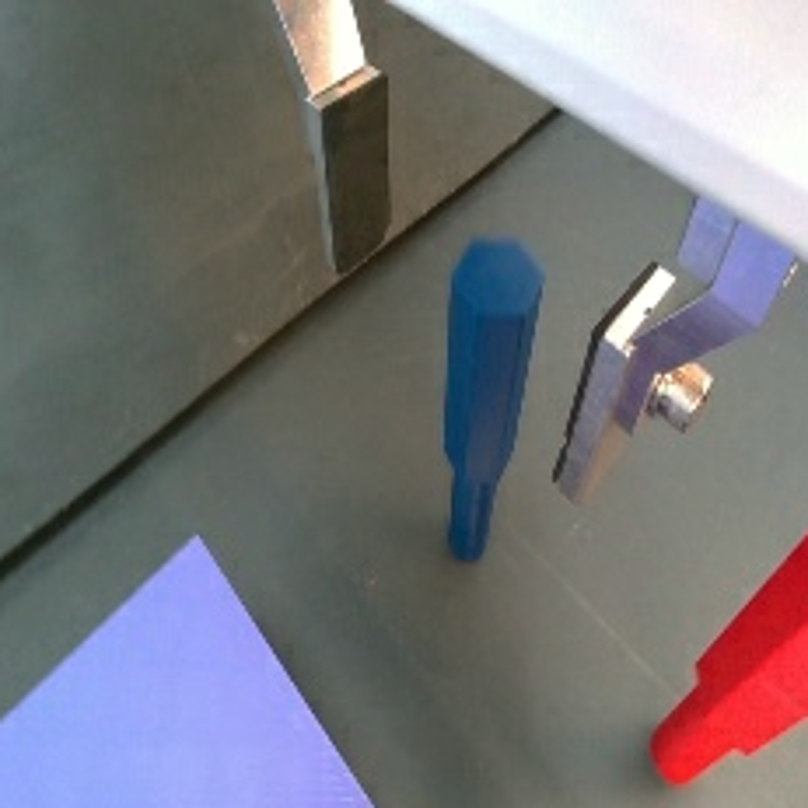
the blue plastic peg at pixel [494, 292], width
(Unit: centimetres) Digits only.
1.9
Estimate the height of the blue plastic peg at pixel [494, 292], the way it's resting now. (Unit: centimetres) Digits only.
10.0
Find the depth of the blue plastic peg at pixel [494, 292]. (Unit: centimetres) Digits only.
13.1
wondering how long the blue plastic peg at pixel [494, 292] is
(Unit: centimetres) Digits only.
9.3
